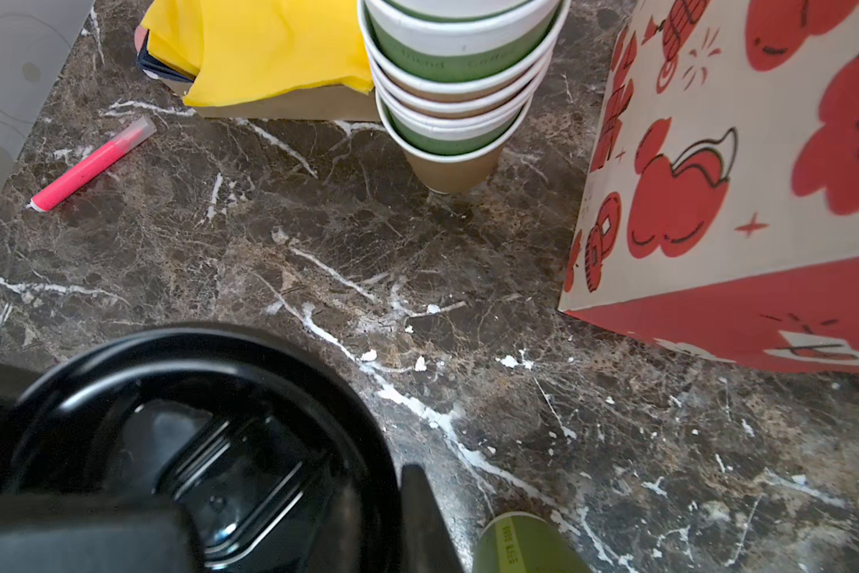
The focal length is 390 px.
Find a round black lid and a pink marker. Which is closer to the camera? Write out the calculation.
Round black lid: at (218, 462), depth ≈ 9.8 cm
Pink marker: at (91, 165), depth ≈ 35.5 cm
Depths: 9.8 < 35.5
Closer to the camera: round black lid
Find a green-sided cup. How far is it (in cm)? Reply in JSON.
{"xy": [529, 559], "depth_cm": 18.3}
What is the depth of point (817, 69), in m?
0.100
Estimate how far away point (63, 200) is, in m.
0.366
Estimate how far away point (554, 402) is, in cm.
26.7
